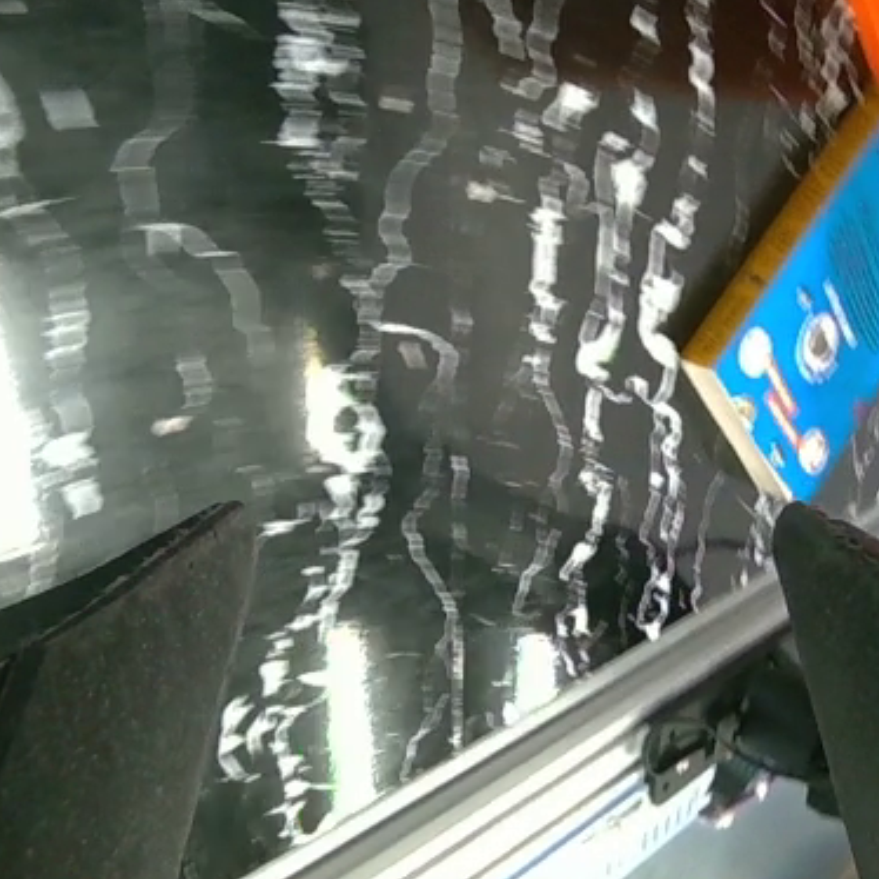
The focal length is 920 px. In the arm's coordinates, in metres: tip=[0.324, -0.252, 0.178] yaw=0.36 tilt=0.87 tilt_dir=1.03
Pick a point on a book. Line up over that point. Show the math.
Book: at (797, 346)
Going straight down, the gripper lands at: (127, 302)
Error right in the picture ≈ 0.326 m
Error up in the picture ≈ -0.076 m
Picture right, in the arm's axes = (cos(yaw), sin(yaw)) = (cos(0.36), sin(0.36)) = (0.936, 0.352)
Picture up, in the arm's axes = (-sin(yaw), cos(yaw)) = (-0.352, 0.936)
Move = error right × picture right + error up × picture up = 0.326 × (0.936, 0.352) + (-0.076) × (-0.352, 0.936) = (0.332, 0.044) m
Target = tip + move = (0.324, -0.252) + (0.332, 0.044) = (0.656, -0.208) m
Distance to move = √(0.332² + 0.044²) = 0.335 m
Lined up before the move (within 0.02 m)? 0.335 ≥ 0.02, so no
